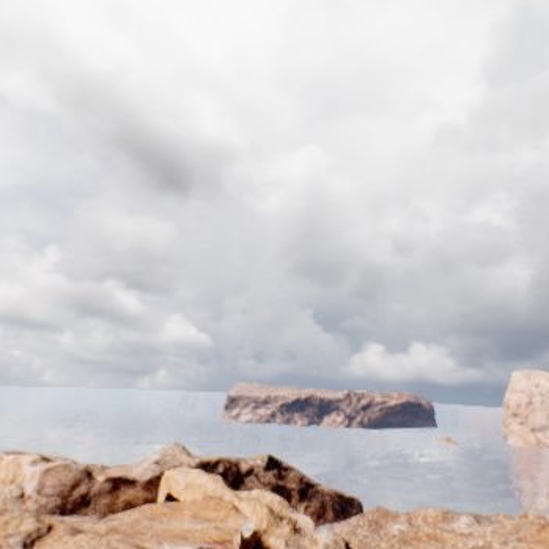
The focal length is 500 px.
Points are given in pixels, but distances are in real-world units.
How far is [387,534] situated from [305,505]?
37.7 m

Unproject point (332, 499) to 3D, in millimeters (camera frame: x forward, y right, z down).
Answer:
(82007, 9647, 36090)

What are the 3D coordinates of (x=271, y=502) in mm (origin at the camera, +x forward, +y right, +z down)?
(61275, -47, 27134)

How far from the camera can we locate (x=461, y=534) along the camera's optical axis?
4173 centimetres

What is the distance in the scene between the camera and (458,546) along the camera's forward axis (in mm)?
39326

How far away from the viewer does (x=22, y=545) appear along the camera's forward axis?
3638cm

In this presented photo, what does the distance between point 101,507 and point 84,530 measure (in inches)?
832

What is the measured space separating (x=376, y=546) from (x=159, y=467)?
1415 inches

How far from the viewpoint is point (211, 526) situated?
4756 cm

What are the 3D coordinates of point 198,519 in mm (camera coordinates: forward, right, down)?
(48531, -6699, 22858)

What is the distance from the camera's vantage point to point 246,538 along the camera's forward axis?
44.1m

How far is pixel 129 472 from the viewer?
67563mm

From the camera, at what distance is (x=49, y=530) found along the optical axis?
3854cm

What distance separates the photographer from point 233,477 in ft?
243

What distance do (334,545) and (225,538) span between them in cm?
1293

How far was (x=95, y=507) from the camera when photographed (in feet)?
197

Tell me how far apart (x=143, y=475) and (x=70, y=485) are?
29.9 feet
